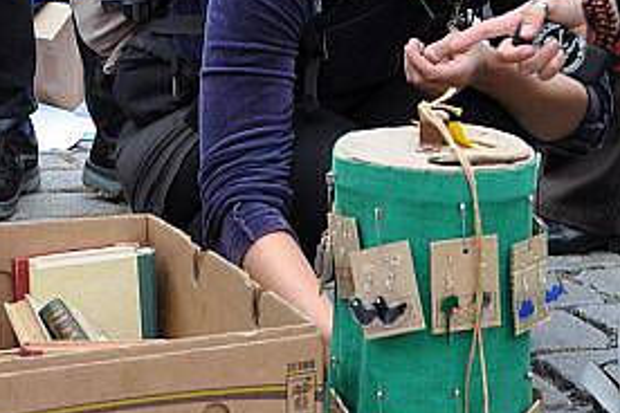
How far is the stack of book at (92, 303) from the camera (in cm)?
266.2
